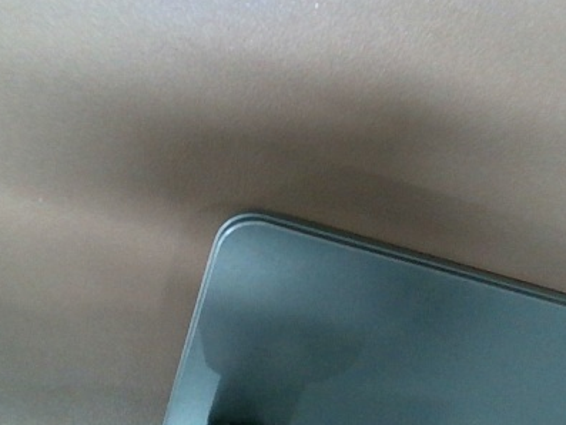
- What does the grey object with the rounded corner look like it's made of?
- Smooth metal or plastic
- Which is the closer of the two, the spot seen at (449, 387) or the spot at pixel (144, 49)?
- the spot at pixel (144, 49)
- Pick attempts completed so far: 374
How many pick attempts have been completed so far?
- So far, 374 pick attempts have been completed.
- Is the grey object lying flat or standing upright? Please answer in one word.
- Flat
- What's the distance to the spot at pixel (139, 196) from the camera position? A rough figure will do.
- roughly 14 centimeters
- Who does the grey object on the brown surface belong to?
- I can't tell from the photo who owns it.
